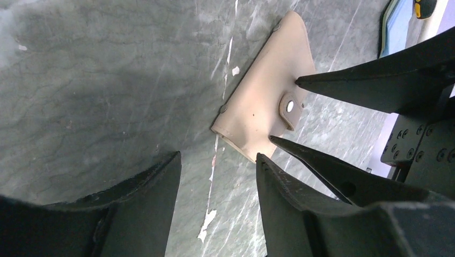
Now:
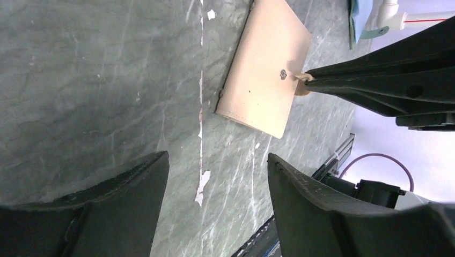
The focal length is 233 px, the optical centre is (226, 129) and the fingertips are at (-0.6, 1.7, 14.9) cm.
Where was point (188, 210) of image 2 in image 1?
[190, 246]
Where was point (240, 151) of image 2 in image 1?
[248, 191]
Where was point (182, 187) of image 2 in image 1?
[187, 225]
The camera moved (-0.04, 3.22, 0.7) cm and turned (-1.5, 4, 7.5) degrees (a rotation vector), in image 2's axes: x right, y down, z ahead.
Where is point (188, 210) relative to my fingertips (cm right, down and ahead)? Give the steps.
Same point in image 1: (190, 246)
Lens distortion: small
Without the rotation = (190, 246) rotated by (1.5, -4, -7.5) degrees = (189, 244)
Parallax in y = 244 − 210 = 34 px
Pixels from centre = 244 − 129 = 115 px
Depth = (focal length × move down − pixels from centre × move ahead) ÷ parallax = (233 × 3.22 − 115 × 0.7) ÷ 34 = (750.26 − 80.5) ÷ 34 = 669.76 ÷ 34 = 19.7 cm
Right of the camera = (x − centre x) × depth ÷ focal length = (188 − 226) × 19.7 ÷ 233 = -3.2 cm
Down from the camera = (y − centre y) × depth ÷ focal length = (210 − 129) × 19.7 ÷ 233 = 6.8 cm
Offset = (right, down, depth) − fingertips = (-3.2, 6.8, 19.7) − (-0.6, 1.7, 14.9) = (-2.6, 5.1, 4.8) cm
Between the fingers? no
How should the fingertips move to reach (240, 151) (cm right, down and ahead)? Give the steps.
Same point in image 1: (248, 191)
Lens distortion: small
Without the rotation = (248, 191) rotated by (1.5, -4, -7.5) degrees = (239, 182)
Parallax in y = 182 − 151 = 31 px
Pixels from centre = 182 − 129 = 53 px
Depth = (focal length × move down − pixels from centre × move ahead) ÷ parallax = (233 × 3.22 − 53 × 0.7) ÷ 31 = (750.26 − 37.1) ÷ 31 = 713.16 ÷ 31 = 23.0 cm
Right of the camera = (x − centre x) × depth ÷ focal length = (240 − 226) × 23.0 ÷ 233 = 1.4 cm
Down from the camera = (y − centre y) × depth ÷ focal length = (151 − 129) × 23.0 ÷ 233 = 2.2 cm
Offset = (right, down, depth) − fingertips = (1.4, 2.2, 23.0) − (-0.6, 1.7, 14.9) = (2.0, 0.5, 8.1) cm
Between the fingers? no
